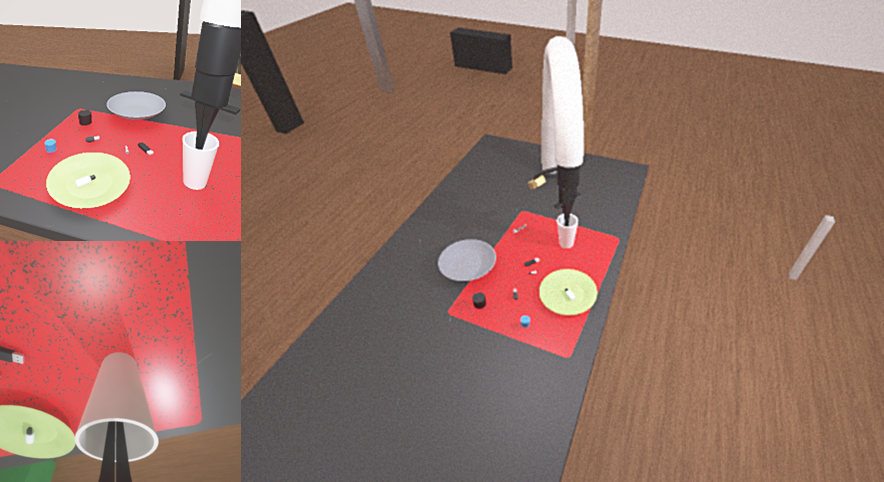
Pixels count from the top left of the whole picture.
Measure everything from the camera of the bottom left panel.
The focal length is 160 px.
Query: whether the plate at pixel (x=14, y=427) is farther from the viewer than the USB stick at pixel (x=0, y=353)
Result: yes
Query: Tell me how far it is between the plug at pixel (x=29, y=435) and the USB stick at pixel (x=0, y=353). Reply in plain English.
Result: Close to 16.9 centimeters.
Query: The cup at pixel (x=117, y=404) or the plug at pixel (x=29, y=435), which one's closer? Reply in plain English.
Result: I'd say the cup.
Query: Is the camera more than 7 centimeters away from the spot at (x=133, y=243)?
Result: yes
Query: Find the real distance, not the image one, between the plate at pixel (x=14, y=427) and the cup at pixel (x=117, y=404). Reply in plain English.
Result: Around 26.6 centimeters.
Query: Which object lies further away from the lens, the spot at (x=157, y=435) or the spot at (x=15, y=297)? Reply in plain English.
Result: The spot at (x=157, y=435) is the farther one.
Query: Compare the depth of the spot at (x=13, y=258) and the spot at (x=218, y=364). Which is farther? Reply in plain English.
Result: The spot at (x=218, y=364) is deeper.
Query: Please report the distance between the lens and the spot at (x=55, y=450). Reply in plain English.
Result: It's 31.5 centimeters away.
